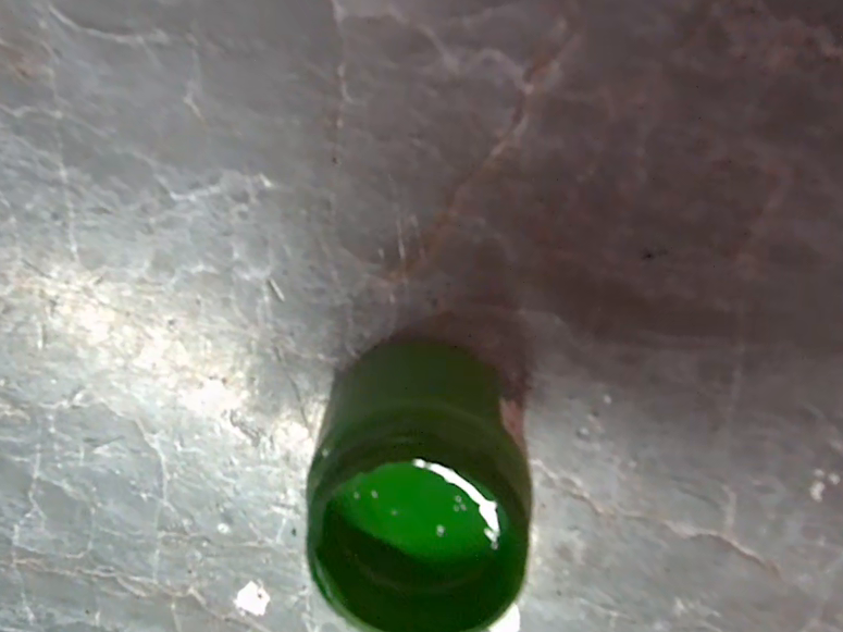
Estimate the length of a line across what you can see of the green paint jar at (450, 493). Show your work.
Physical span ~ 3.0 cm
Opposite edges: (308, 493), (530, 493)
Span in the image = 530 - 308 = 222 px
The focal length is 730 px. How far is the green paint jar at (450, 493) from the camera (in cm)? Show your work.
Distance = focal length * physical span / span in the image = 730 * 3.0 / 222 = 9.9 cm
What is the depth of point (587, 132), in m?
0.106
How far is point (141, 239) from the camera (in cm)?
12.2
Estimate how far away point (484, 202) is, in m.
0.112
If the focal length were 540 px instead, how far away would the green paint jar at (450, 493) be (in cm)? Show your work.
Distance = focal length * physical span / span in the image = 540 * 3.0 / 222 = 7.3 cm
